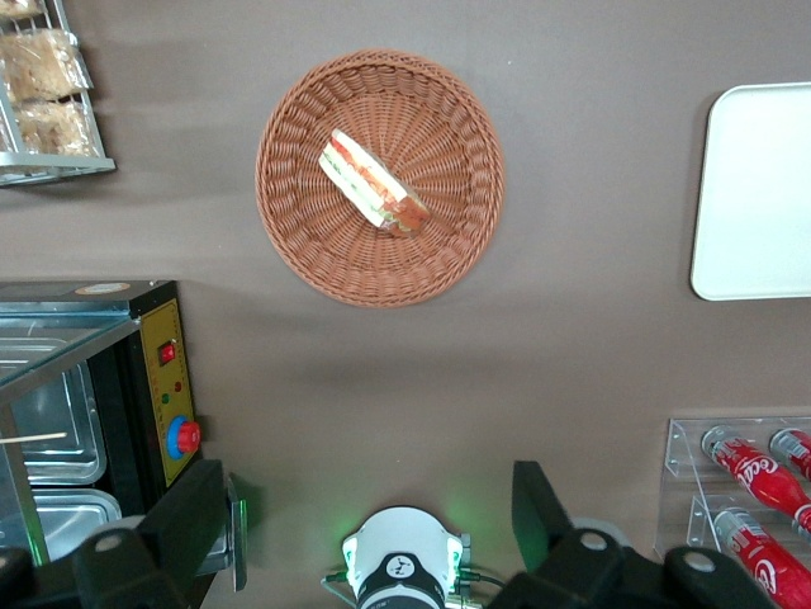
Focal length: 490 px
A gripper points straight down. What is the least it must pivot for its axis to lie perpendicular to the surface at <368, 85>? 54°
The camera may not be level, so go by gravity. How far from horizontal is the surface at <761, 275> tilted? 1°
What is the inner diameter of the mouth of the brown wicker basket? 27.5 centimetres
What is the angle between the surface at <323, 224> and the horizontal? 1°
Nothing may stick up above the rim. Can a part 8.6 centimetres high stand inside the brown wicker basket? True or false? false
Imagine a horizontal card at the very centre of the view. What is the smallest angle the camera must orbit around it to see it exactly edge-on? 75°
